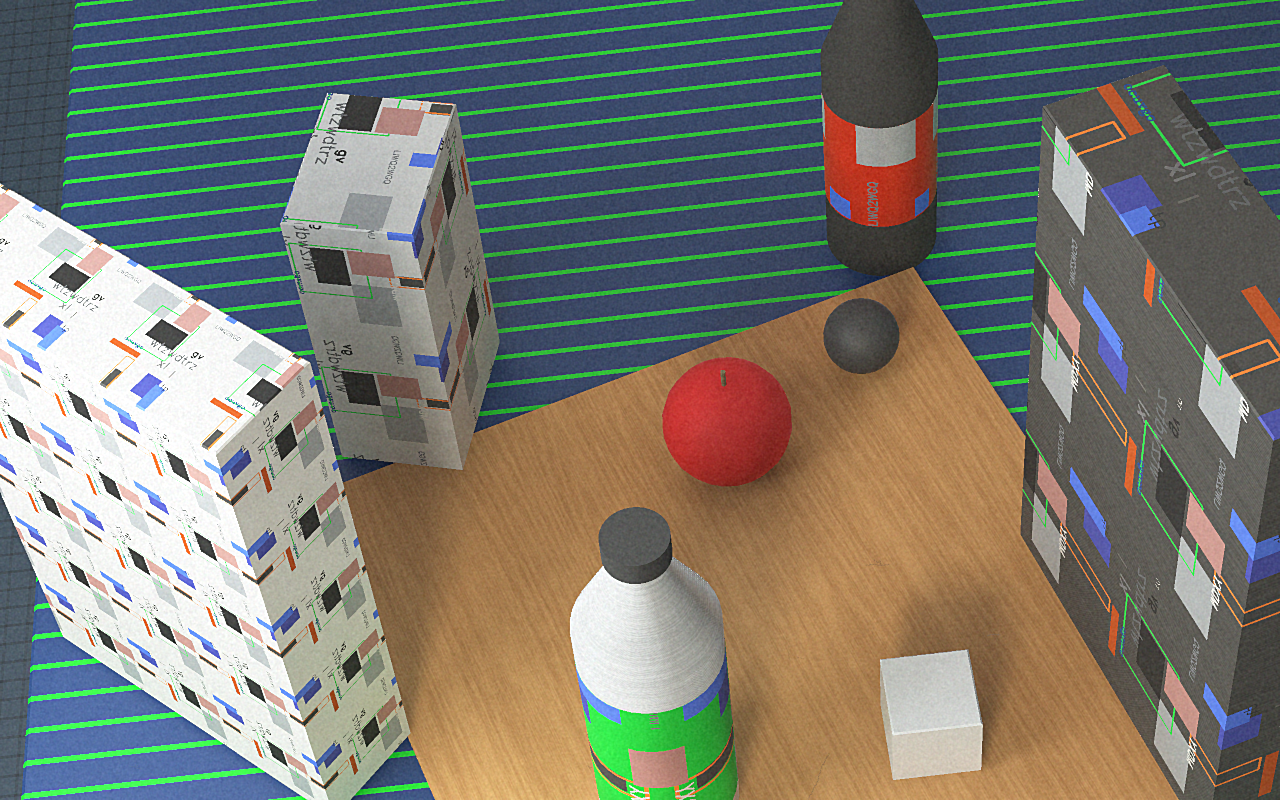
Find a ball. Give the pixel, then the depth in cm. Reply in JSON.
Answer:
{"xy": [861, 336], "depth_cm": 142.3}

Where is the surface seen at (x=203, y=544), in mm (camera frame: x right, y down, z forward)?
(-184, 61, 1166)

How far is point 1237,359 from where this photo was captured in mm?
1051

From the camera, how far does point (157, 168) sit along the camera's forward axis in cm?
158.9

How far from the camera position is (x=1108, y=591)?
127.6cm

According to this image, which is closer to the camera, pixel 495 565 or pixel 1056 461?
pixel 1056 461

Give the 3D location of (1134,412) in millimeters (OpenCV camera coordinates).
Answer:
(208, 5, 1161)

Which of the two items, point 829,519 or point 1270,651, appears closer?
point 1270,651

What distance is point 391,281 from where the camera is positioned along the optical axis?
132.0 cm

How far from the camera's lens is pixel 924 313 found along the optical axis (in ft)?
4.840

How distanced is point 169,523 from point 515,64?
1.724 feet

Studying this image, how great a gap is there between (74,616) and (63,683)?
4.2 cm

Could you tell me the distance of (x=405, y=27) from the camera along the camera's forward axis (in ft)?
5.401

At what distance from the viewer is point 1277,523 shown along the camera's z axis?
1.074 metres

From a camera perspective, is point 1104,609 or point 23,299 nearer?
point 23,299

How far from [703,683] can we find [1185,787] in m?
0.243

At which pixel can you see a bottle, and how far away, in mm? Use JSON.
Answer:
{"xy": [653, 670], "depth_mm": 1166}

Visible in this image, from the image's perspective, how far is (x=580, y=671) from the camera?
119.3 centimetres

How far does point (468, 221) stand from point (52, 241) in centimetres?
27.9
